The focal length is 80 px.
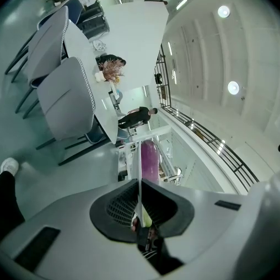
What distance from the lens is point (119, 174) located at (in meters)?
2.75

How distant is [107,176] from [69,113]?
1.99m

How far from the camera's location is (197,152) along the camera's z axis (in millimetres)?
2286

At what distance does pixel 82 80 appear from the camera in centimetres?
26.1

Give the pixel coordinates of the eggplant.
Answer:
(149, 157)

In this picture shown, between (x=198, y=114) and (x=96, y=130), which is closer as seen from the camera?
(x=96, y=130)

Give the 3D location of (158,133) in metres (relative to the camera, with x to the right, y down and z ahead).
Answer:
(0.834, -0.278, 3.598)

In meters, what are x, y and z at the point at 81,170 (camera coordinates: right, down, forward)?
(-0.928, 0.491, 1.116)

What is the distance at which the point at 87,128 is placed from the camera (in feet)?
1.38

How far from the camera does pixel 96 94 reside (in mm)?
601

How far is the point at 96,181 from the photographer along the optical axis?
1.42 m

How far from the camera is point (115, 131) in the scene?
0.89 m

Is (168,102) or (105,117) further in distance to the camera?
(168,102)

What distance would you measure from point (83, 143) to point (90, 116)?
1.32m

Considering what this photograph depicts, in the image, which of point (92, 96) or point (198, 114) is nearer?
point (92, 96)

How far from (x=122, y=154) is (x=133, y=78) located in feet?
10.78

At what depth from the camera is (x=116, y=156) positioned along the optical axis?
10.067 feet

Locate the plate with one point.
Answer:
(138,163)

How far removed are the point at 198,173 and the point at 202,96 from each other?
17.943ft
